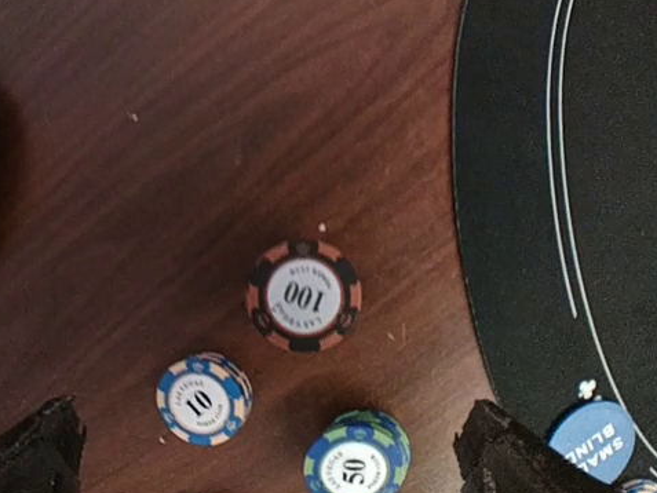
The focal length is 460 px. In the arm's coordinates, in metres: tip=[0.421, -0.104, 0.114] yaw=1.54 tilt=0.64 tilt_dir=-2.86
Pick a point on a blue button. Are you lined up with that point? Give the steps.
Blue button: at (592, 439)
Where the gripper would land if lowered vertically: (322, 357)
Error right in the image: about 0.127 m
Error up in the image: about -0.046 m
Image right, in the arm's axes = (cos(yaw), sin(yaw)) = (cos(1.54), sin(1.54)) = (0.031, 1.000)
Image up, in the arm's axes = (-sin(yaw), cos(yaw)) = (-1.000, 0.031)
Move = error right * image right + error up * image up = 0.127 * (0.031, 1.000) + (-0.046) * (-1.000, 0.031) = (0.050, 0.126) m
New position = tip + move = (0.421, -0.104) + (0.050, 0.126) = (0.471, 0.022) m
Distance to move = sqrt(0.050^2 + 0.126^2) = 0.136 m
Lined up (within 0.02 m)? 0.136 >= 0.02, so no
